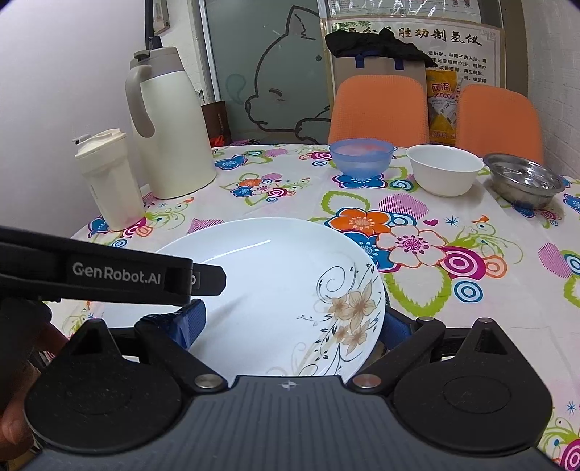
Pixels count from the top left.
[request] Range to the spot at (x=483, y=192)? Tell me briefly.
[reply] 33.5 cm or so.
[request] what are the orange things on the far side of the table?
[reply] chairs
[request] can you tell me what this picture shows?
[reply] a black gripper holds a white plate with a floral design above a table with a colorful flowery cloth, with bowls, a tall jug and a cream cup on it and orange chairs behind.
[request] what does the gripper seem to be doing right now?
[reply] holding a plate over the table
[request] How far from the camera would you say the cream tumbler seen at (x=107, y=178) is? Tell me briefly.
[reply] Around 32.3 cm.
